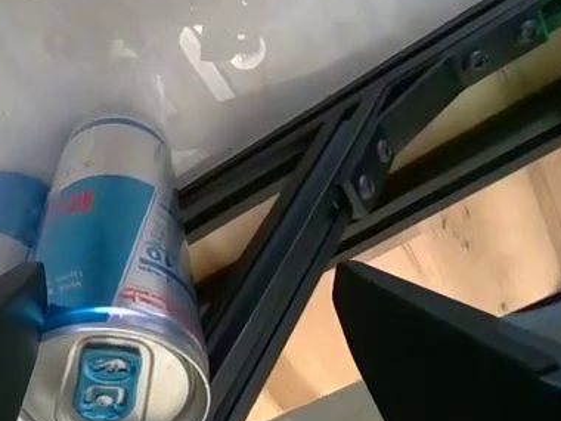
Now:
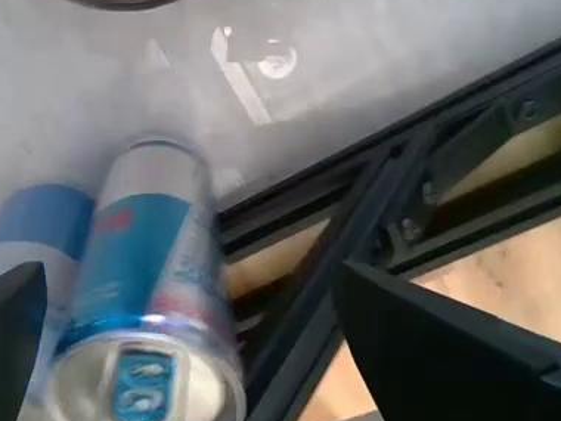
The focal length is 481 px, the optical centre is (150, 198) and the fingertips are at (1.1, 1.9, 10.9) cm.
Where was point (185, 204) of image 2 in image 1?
[148, 187]
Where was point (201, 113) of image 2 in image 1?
[156, 87]
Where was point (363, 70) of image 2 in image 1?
[313, 33]
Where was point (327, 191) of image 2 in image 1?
[284, 159]
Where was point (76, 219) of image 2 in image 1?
[29, 205]
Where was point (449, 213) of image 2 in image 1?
[408, 175]
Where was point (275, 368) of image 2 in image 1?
[224, 355]
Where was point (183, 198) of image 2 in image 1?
[145, 180]
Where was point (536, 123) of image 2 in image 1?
[486, 73]
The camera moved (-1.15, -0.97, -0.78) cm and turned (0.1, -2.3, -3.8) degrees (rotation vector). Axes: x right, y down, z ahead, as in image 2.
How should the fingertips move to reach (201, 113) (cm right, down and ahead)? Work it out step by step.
In image 1: (156, 87)
Lens distortion: small
Corrected for the turn = (156, 87) rotated by (-0.1, 2.3, 3.8) degrees = (183, 89)
Parallax in y = 89 − 113 = -24 px
Pixels from centre = 89 − 198 = -109 px
Depth = (focal length × move down − pixels from centre × move ahead) ÷ parallax = (481 × (-0.97) − (-109) × (-0.78)) ÷ (-24) = (-466.57 − 85.02) ÷ (-24) = -551.59 ÷ (-24) = 23.0 cm
Right of the camera = (x − centre x) × depth ÷ focal length = (201 − 150) × 23.0 ÷ 481 = 2.4 cm
Down from the camera = (y − centre y) × depth ÷ focal length = (113 − 198) × 23.0 ÷ 481 = -4.1 cm
Offset = (right, down, depth) − fingertips = (2.4, -4.1, 23.0) − (1.1, 1.9, 10.9) = (1.3, -6.0, 12.1) cm
Between the fingers? no
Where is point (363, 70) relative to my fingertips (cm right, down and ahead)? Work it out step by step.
In image 1: (313, 33)
Lens distortion: small
Corrected for the turn = (313, 33) rotated by (-0.1, 2.3, 3.8) degrees = (346, 43)
Parallax in y = 43 − 70 = -27 px
Pixels from centre = 43 − 198 = -155 px
Depth = (focal length × move down − pixels from centre × move ahead) ÷ parallax = (481 × (-0.97) − (-155) × (-0.78)) ÷ (-27) = (-466.57 − 120.9) ÷ (-27) = -587.47 ÷ (-27) = 21.8 cm
Right of the camera = (x − centre x) × depth ÷ focal length = (363 − 150) × 21.8 ÷ 481 = 9.7 cm
Down from the camera = (y − centre y) × depth ÷ focal length = (70 − 198) × 21.8 ÷ 481 = -5.8 cm
Offset = (right, down, depth) − fingertips = (9.7, -5.8, 21.8) − (1.1, 1.9, 10.9) = (8.6, -7.7, 10.9) cm
Between the fingers? no
